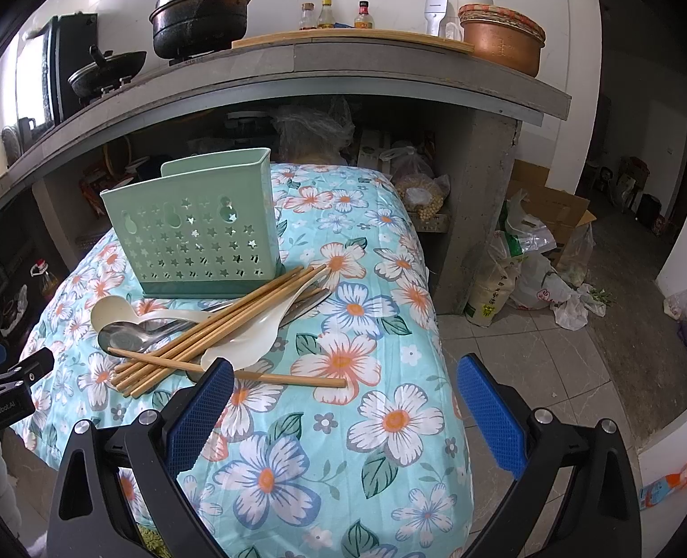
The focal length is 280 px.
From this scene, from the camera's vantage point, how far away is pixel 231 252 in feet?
0.816

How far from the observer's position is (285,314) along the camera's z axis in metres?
0.263

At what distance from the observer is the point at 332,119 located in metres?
0.568

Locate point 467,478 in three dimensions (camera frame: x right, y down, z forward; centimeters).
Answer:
(9.4, 15.1, 15.2)

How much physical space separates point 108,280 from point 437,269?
79.5 centimetres

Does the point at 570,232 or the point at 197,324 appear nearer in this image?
the point at 197,324

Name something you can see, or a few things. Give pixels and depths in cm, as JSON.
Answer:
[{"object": "cream ladle", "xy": [109, 312], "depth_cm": 23.3}, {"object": "box", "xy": [551, 209], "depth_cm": 80.3}, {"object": "dark metal spoon", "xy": [123, 337], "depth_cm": 21.7}, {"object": "green perforated utensil holder", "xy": [199, 230], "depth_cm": 23.0}, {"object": "floral cloth-covered table", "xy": [369, 413], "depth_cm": 19.2}, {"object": "white rice paddle", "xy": [243, 346], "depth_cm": 23.3}]

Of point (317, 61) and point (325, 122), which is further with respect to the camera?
point (325, 122)

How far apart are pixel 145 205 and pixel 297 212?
0.713ft

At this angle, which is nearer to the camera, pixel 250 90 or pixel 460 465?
pixel 460 465

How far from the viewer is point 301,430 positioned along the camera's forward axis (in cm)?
17.9

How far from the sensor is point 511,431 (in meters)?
0.062

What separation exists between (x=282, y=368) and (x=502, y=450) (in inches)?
7.32

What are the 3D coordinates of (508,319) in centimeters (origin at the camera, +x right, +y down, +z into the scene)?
(61.5, 14.7, 88.5)

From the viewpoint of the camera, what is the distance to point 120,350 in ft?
0.663

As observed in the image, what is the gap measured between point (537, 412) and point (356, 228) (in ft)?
1.039

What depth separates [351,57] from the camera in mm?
371

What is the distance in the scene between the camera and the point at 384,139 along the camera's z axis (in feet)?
2.683
